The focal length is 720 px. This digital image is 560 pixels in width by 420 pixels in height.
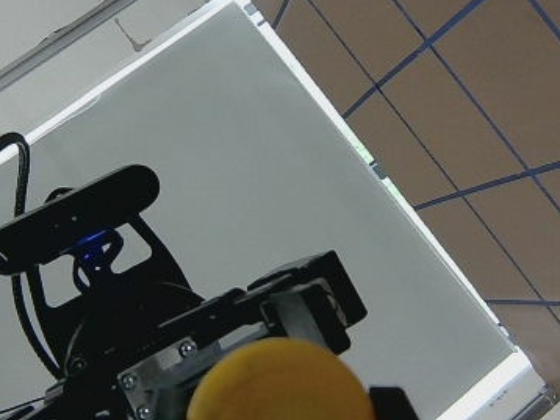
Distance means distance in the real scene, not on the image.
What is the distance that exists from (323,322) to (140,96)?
8.020 ft

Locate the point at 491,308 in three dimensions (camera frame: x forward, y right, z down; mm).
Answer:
(1558, 441, 204)

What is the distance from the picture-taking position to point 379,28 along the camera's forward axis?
115.9 cm

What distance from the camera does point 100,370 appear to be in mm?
256

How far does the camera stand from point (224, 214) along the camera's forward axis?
2620 millimetres

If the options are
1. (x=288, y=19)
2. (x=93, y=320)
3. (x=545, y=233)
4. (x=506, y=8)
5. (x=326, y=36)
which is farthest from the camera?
(x=288, y=19)

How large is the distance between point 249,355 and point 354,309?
0.431 feet

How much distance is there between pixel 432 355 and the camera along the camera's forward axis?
272.5 cm

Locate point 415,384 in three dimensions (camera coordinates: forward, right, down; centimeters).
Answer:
(270.8, 48.8, 63.4)

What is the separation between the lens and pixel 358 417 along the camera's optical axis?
14.4 centimetres

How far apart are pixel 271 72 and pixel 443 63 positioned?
1.66 metres

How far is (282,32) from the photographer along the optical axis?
4.949ft

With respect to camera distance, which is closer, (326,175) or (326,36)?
(326,36)

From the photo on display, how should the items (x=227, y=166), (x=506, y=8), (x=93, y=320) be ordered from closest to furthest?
(x=93, y=320) < (x=506, y=8) < (x=227, y=166)

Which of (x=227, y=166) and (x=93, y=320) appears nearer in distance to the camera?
(x=93, y=320)

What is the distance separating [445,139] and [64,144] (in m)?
1.67

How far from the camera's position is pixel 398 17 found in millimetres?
1086

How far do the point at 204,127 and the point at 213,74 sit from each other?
20.3cm

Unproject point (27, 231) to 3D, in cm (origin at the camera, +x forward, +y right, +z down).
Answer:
(32.4, -11.5, 1.0)

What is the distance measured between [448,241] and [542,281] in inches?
10.13

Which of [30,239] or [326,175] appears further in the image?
[326,175]

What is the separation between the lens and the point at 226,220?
2620 mm

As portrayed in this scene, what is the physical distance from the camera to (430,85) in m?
1.14
